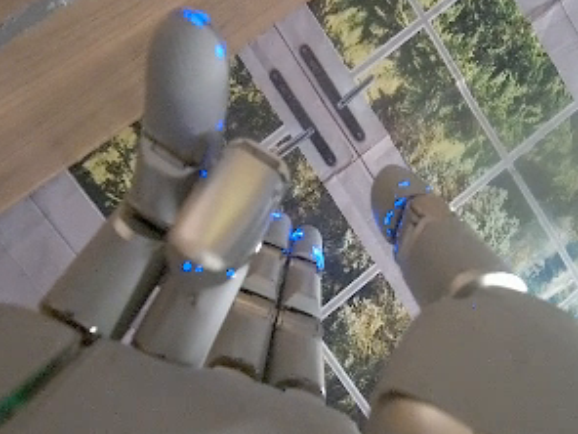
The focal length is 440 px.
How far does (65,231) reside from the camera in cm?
54.4

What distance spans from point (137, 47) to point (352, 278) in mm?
344

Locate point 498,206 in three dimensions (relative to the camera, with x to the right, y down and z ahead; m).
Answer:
(0.286, -0.012, 0.578)

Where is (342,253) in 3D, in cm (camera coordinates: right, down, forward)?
(7.2, 4.5, 56.6)

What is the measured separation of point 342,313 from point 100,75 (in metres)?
0.369

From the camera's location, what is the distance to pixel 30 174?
1.566ft

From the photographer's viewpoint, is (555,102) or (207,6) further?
(555,102)

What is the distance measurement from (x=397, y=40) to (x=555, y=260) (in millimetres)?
351

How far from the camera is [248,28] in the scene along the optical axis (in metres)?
0.506

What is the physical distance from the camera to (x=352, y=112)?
1.851 ft

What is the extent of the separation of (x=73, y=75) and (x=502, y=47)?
0.509m

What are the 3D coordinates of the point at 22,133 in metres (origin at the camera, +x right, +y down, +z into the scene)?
(-0.221, -0.062, 0.388)

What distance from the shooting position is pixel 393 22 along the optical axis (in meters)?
0.569

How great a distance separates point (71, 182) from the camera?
1.780 ft

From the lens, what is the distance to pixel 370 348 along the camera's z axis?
1.869 feet

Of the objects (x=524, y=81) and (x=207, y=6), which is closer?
(x=207, y=6)

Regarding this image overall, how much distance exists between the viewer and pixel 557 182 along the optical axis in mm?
583

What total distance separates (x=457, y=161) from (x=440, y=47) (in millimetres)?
135

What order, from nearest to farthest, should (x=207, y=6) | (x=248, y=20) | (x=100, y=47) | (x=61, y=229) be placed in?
(x=100, y=47), (x=207, y=6), (x=248, y=20), (x=61, y=229)

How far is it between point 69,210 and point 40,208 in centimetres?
3.2

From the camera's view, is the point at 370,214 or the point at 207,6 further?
the point at 370,214

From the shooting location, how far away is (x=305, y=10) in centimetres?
55.8

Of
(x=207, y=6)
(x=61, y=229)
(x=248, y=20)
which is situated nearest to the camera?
(x=207, y=6)
